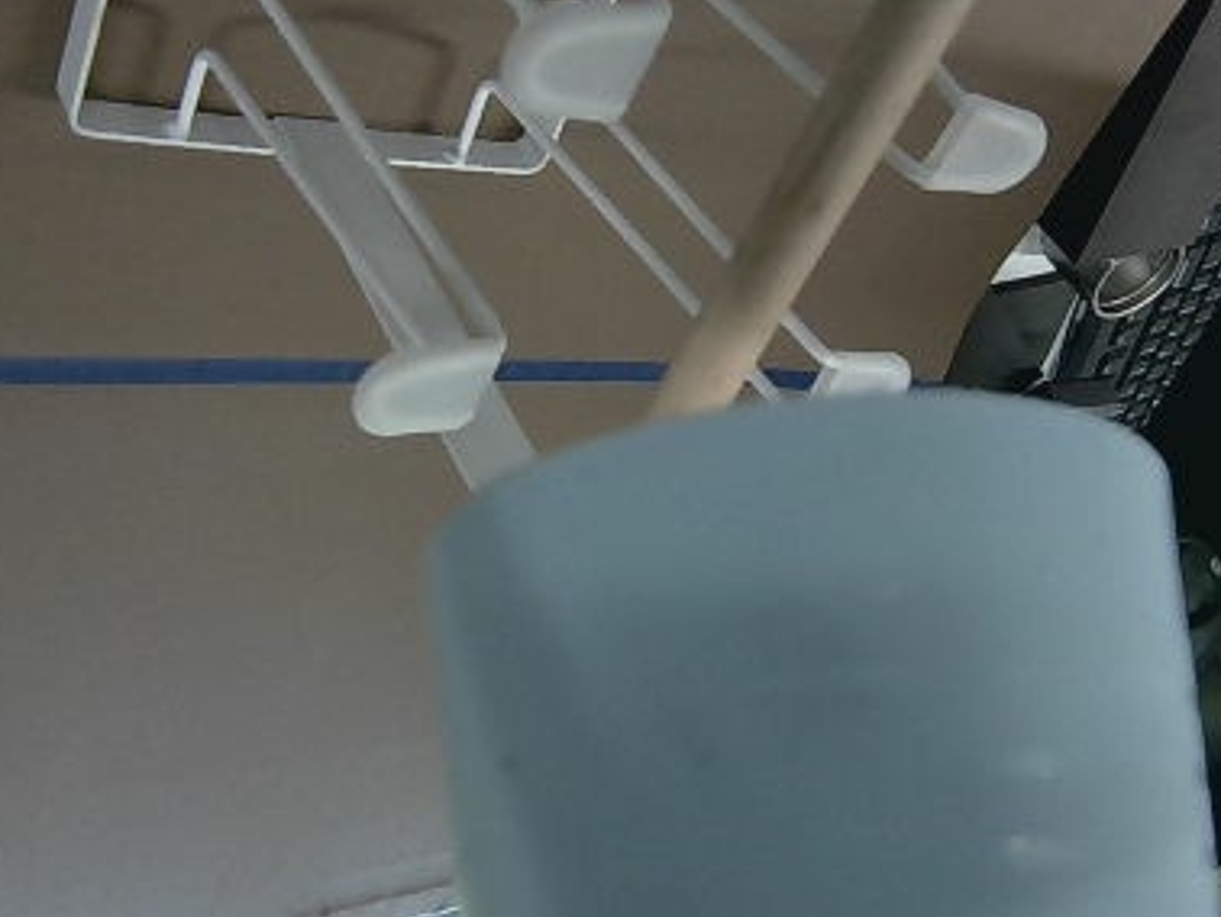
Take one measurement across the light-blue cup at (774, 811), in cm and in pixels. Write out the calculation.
Actual span ≈ 6.3 cm
Endpoints: (455, 843), (1204, 768)
Span in pixels = √((1204 − 455)² + (843 − 768)²) = 753 px
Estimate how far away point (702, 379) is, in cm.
26.4
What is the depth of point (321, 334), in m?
0.456
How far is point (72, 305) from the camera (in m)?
0.405
